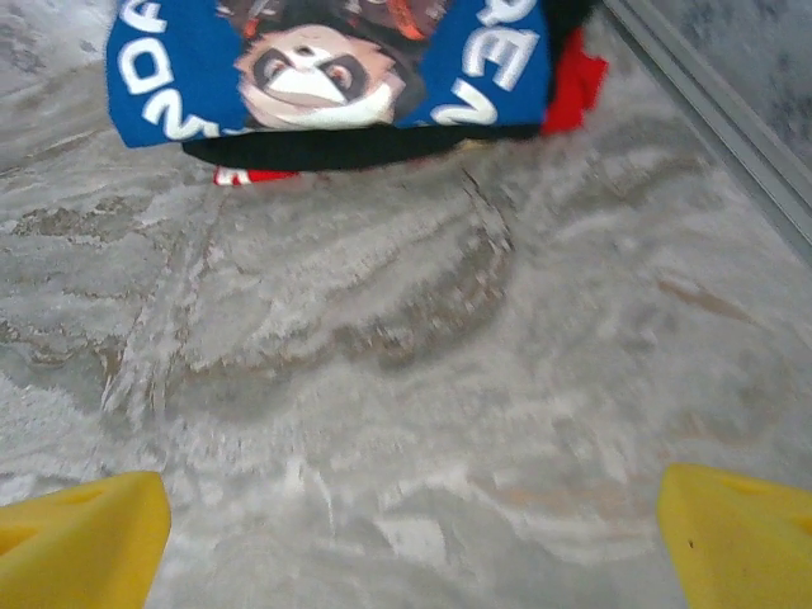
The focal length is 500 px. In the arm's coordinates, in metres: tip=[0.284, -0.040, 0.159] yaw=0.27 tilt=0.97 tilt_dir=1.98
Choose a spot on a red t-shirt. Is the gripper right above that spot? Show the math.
Red t-shirt: pixel (577, 83)
Spot straight below the gripper: (481, 544)
Offset right in the image ≈ 0.083 m
Offset up in the image ≈ 0.250 m
Image right, in the arm's axes = (cos(yaw), sin(yaw)) = (cos(0.27), sin(0.27)) = (0.964, 0.267)
Image up, in the arm's axes = (-sin(yaw), cos(yaw)) = (-0.267, 0.964)
Move = offset right × image right + offset up × image up = 0.083 × (0.964, 0.267) + 0.250 × (-0.267, 0.964) = (0.013, 0.263) m
New position = tip + move = (0.284, -0.040) + (0.013, 0.263) = (0.297, 0.223) m
Distance to move = √(0.013² + 0.263²) = 0.263 m
Lined up (within 0.02 m)? 0.263 ≥ 0.02, so no
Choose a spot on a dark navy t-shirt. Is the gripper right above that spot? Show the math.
Dark navy t-shirt: pixel (355, 145)
Spot straight below the gripper: (481, 544)
Offset right in the image ≈ -0.056 m
Offset up in the image ≈ 0.224 m
Image right, in the arm's axes = (cos(yaw), sin(yaw)) = (cos(0.27), sin(0.27)) = (0.964, 0.267)
Image up, in the arm's axes = (-sin(yaw), cos(yaw)) = (-0.267, 0.964)
Move = offset right × image right + offset up × image up = -0.056 × (0.964, 0.267) + 0.224 × (-0.267, 0.964) = (-0.114, 0.201) m
New position = tip + move = (0.284, -0.040) + (-0.114, 0.201) = (0.170, 0.161) m
Distance to move = √((-0.114)² + 0.201²) = 0.231 m
Lined up (within 0.02 m)? 0.231 ≥ 0.02, so no
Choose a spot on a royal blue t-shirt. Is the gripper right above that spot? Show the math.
Royal blue t-shirt: pixel (165, 76)
Spot straight below the gripper: (481, 544)
Offset right in the image ≈ -0.139 m
Offset up in the image ≈ 0.221 m
Image right, in the arm's axes = (cos(yaw), sin(yaw)) = (cos(0.27), sin(0.27)) = (0.964, 0.267)
Image up, in the arm's axes = (-sin(yaw), cos(yaw)) = (-0.267, 0.964)
Move = offset right × image right + offset up × image up = -0.139 × (0.964, 0.267) + 0.221 × (-0.267, 0.964) = (-0.193, 0.176) m
New position = tip + move = (0.284, -0.040) + (-0.193, 0.176) = (0.091, 0.136) m
Distance to move = √((-0.193)² + 0.176²) = 0.261 m
Lined up (within 0.02 m)? 0.261 ≥ 0.02, so no
